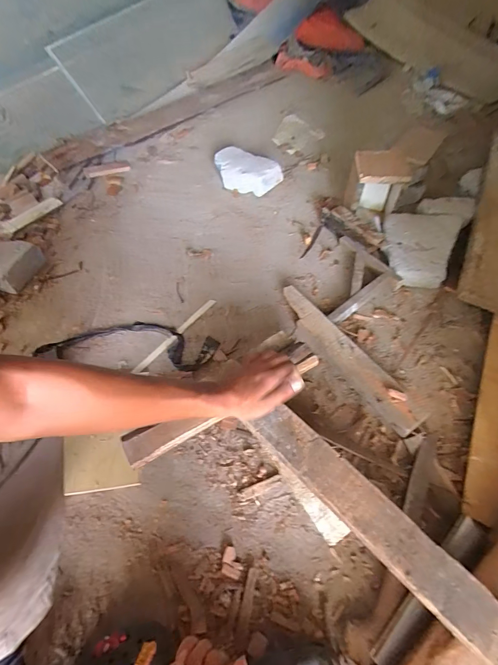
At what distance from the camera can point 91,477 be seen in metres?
0.594

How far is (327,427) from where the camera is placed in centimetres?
63.3

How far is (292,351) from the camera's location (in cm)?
61.8

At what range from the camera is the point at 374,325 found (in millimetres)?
759

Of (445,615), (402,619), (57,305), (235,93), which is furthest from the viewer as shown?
(235,93)

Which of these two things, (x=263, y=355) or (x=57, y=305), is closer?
(x=263, y=355)

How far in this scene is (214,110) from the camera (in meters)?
1.384

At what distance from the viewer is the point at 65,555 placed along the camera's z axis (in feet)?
1.796

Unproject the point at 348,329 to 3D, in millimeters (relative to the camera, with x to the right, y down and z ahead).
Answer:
(231, -6, 758)

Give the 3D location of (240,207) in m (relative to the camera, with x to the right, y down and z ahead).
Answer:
(-0.026, -0.384, 1.006)

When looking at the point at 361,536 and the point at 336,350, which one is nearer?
the point at 361,536

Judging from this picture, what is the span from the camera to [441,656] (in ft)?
1.335

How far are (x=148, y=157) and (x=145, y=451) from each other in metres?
1.084

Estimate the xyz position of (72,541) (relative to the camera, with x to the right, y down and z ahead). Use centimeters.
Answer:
(-30.2, 35.8, 56.0)

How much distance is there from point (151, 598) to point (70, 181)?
1.193 m

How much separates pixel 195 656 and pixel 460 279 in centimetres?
79.4

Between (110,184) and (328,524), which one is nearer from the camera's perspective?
(328,524)

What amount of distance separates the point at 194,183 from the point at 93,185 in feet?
1.128

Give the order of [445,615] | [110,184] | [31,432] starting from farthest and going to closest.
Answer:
1. [110,184]
2. [445,615]
3. [31,432]

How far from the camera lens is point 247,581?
50.7 centimetres

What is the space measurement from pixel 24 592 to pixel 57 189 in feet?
3.748

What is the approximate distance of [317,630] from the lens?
47.9 centimetres
